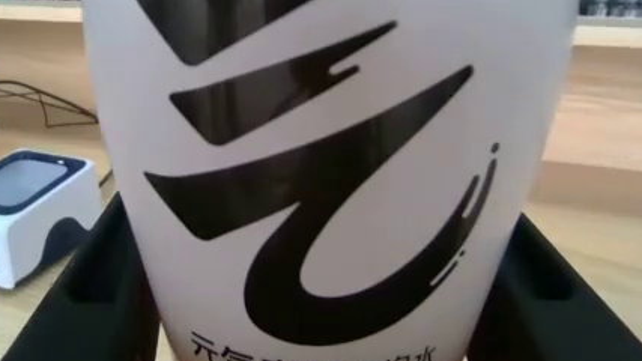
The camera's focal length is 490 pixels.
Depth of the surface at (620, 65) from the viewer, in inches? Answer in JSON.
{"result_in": 22.2}
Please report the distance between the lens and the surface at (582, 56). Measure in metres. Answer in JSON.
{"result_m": 0.569}
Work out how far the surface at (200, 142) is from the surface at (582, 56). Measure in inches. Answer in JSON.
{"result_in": 23.8}
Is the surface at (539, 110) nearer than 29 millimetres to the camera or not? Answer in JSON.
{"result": false}
